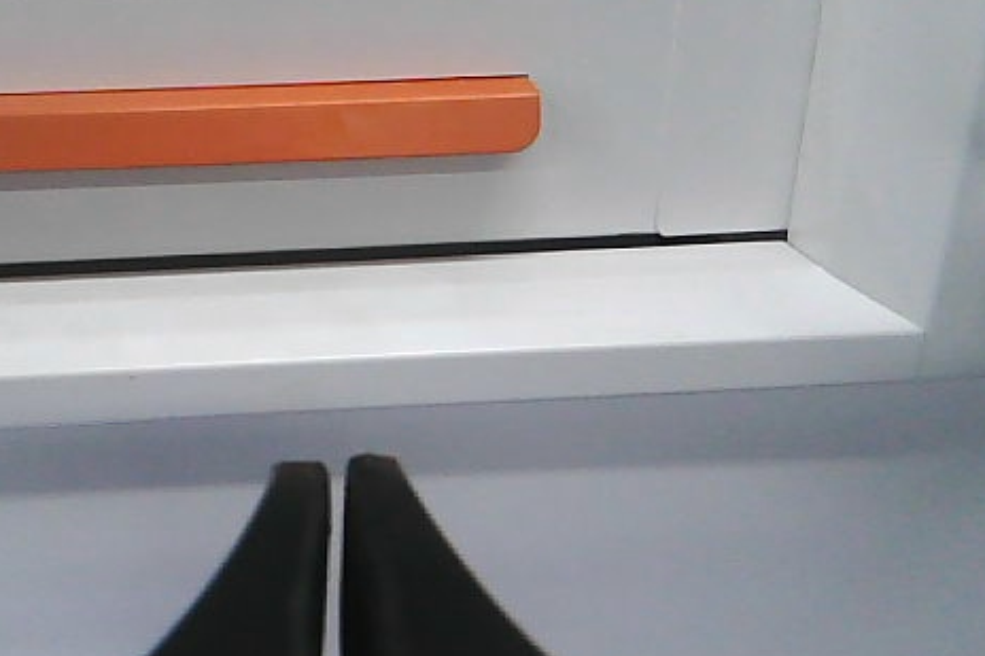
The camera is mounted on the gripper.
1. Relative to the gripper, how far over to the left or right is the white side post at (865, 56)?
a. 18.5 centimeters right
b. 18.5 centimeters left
a
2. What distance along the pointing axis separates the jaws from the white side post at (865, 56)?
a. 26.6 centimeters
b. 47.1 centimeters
a
